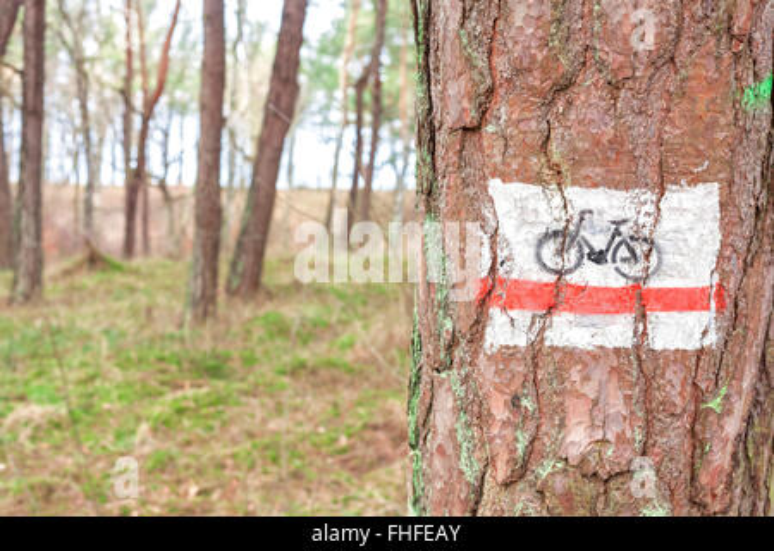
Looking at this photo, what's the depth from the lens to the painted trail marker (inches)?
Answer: 29.0
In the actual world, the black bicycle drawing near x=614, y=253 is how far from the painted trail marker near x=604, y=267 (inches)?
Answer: 0.6
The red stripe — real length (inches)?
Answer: 8.3
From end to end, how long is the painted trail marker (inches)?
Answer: 7.7
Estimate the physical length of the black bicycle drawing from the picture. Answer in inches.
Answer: 4.2
